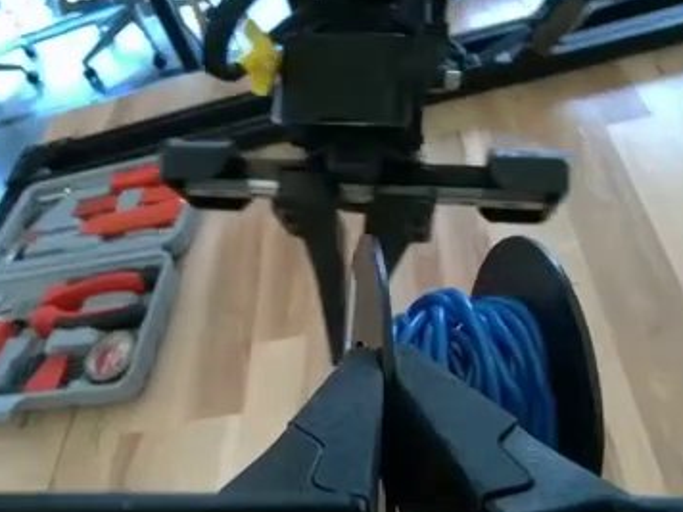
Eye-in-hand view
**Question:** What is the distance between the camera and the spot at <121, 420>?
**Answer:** 400 mm

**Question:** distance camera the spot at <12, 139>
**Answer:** 2752 mm

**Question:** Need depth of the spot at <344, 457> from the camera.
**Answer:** 66 mm

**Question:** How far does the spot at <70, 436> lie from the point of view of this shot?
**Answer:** 403 mm

